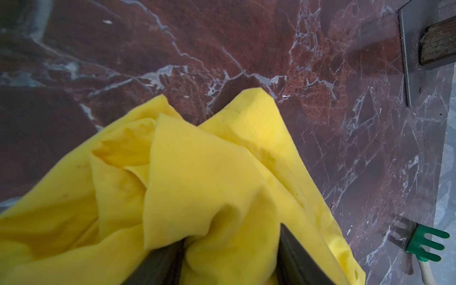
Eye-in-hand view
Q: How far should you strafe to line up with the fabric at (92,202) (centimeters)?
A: 6.6 cm left
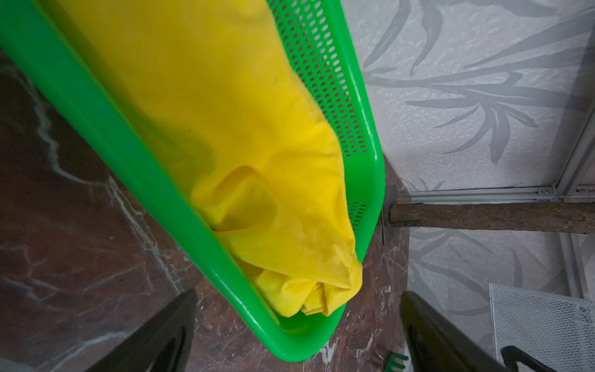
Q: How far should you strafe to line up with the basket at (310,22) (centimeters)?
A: 1.8 cm right
